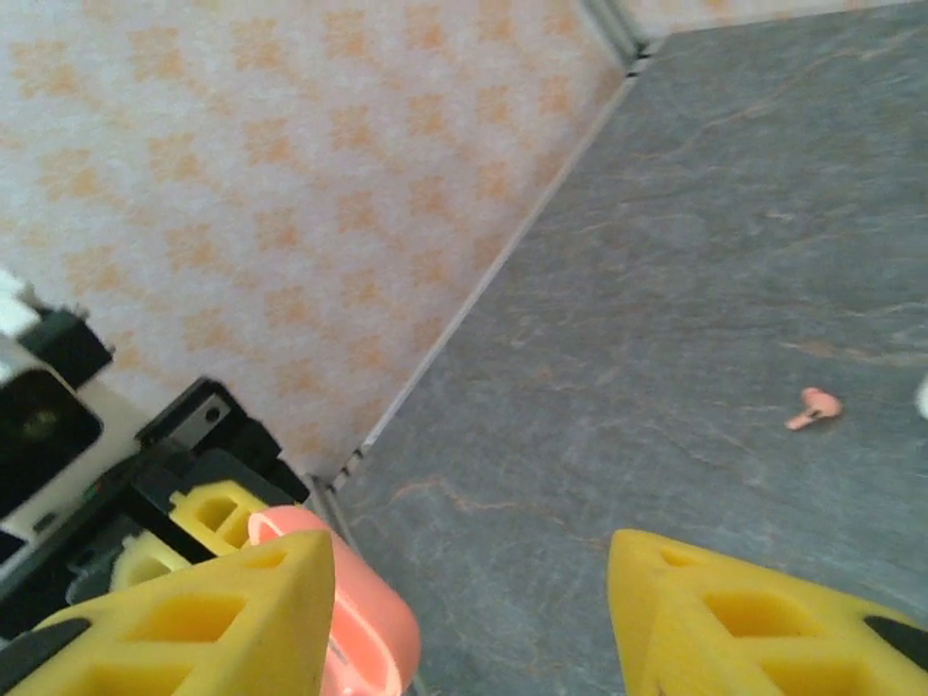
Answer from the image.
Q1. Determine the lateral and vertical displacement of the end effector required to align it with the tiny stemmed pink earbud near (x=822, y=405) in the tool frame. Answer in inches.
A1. 8.7 in to the right, then 4.6 in down

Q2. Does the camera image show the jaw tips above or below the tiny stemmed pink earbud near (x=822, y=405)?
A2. below

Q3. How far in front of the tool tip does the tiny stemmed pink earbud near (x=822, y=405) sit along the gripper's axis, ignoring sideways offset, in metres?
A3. 0.233 m

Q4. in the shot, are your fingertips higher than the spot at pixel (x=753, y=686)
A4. yes

